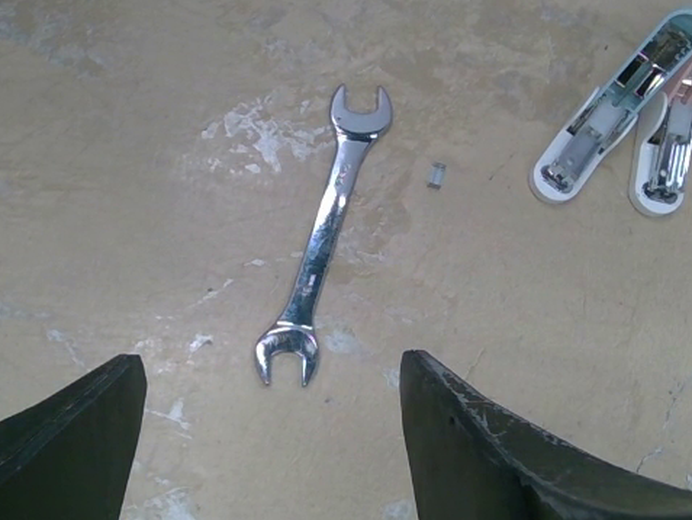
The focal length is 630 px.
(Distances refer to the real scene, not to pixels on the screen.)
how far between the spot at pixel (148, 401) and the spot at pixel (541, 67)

28.8 cm.

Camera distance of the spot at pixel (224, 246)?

33.2 cm.

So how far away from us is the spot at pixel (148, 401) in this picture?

31.3 cm.

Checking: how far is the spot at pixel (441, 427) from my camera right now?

10.7 cm.

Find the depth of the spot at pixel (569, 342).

33.8 cm.

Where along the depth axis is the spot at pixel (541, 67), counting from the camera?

36.9 cm.

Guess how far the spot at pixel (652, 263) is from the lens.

35.1 cm.

